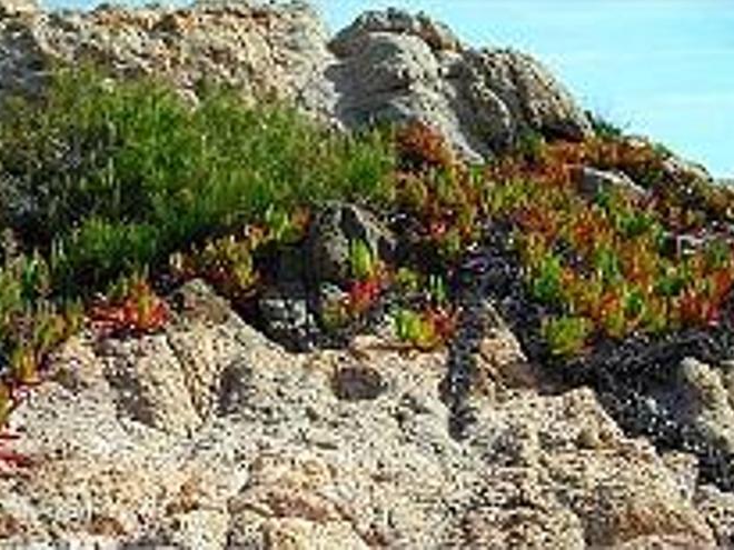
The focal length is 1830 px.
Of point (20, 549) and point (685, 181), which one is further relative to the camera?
point (685, 181)

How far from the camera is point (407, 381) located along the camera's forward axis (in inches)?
438

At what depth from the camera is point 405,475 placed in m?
9.82

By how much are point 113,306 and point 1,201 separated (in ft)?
8.94

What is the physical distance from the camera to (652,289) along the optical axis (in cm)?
1315

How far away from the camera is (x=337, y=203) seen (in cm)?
1317

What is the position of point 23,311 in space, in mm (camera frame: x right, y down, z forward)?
(-2173, 232, 11542)

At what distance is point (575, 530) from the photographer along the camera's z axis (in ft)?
30.7

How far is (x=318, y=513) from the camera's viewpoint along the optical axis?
9123 millimetres

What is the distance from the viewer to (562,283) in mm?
12488

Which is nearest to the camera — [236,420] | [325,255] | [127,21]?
[236,420]

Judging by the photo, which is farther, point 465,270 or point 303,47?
point 303,47

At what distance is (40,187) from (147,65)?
4191 millimetres

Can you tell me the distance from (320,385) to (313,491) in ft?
5.75

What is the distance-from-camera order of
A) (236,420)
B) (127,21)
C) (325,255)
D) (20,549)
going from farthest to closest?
(127,21), (325,255), (236,420), (20,549)

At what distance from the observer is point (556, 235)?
14.0 meters

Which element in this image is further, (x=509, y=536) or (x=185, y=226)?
(x=185, y=226)

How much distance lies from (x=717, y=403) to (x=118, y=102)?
5.42 metres

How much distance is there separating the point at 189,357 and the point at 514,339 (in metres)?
2.22

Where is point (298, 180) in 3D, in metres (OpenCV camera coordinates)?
(-0.52, -0.72, 13.96)

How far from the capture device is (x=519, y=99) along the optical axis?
2024 cm

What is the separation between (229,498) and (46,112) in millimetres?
5991

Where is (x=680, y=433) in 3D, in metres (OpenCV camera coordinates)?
(1.87, 0.95, 10.92)
